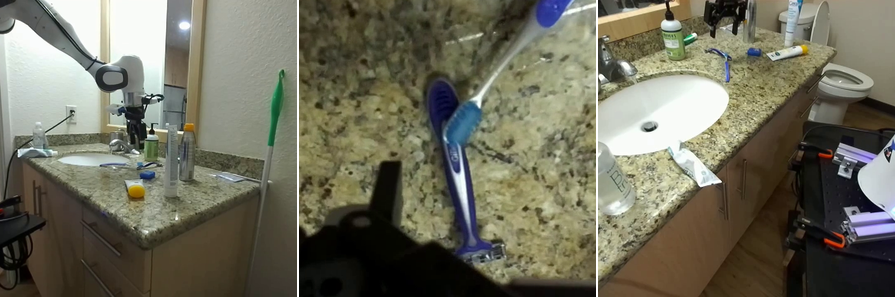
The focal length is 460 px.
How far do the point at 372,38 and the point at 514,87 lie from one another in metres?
0.077

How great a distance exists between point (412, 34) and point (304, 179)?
104 mm

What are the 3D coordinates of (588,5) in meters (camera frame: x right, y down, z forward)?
(0.068, -0.069, 0.217)

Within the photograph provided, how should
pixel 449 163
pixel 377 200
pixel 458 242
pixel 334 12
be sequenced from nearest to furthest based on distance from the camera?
pixel 377 200, pixel 334 12, pixel 449 163, pixel 458 242

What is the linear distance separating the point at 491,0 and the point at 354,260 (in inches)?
5.86

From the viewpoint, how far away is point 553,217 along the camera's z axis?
0.279m

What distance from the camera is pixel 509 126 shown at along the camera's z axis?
24.7 centimetres

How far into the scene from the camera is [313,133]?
243 millimetres

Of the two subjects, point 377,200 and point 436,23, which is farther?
point 436,23

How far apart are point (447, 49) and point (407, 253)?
0.146m

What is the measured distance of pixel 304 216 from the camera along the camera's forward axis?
0.270 metres

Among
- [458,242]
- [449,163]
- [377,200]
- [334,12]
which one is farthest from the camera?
[458,242]

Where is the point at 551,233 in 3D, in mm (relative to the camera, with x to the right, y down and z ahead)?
(64, 52, 285)

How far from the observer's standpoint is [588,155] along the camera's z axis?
258 mm

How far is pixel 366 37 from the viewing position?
0.219 m

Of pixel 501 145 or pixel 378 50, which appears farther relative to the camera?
pixel 501 145

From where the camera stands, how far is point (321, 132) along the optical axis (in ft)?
0.797

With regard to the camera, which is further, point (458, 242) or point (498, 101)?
point (458, 242)

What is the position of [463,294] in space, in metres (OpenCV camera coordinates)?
(0.003, 0.027, 0.084)

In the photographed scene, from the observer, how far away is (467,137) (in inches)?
8.83

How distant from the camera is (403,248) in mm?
102

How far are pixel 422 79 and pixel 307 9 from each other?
64 mm
